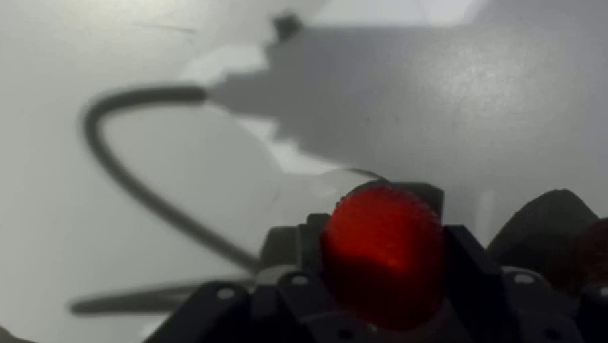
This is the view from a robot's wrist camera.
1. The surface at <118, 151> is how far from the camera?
I'd say 17.3 centimetres.
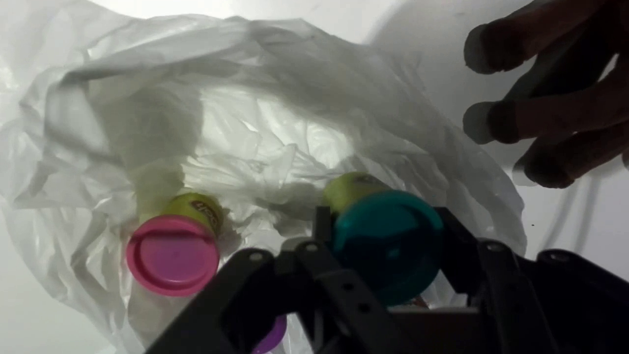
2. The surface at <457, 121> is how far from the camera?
I'd say 26.2 centimetres.
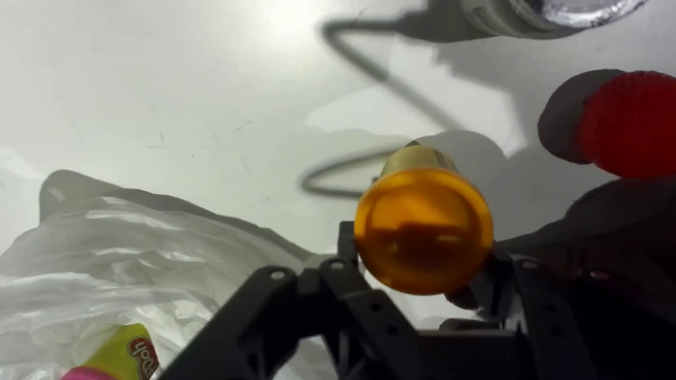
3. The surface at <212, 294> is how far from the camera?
I'd say 19.3 centimetres.
